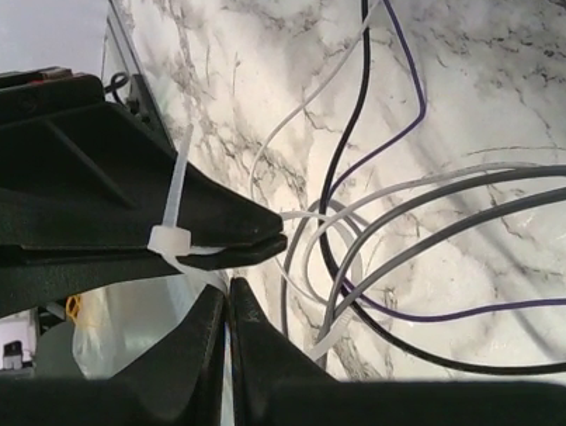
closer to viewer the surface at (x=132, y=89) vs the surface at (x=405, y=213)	surface at (x=405, y=213)
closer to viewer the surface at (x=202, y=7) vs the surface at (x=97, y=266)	surface at (x=97, y=266)
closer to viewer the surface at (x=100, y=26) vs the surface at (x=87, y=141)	surface at (x=87, y=141)
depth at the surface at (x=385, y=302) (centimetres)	24.4
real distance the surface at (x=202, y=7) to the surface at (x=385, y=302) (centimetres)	29.3
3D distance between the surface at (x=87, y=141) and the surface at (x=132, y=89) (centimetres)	47.7
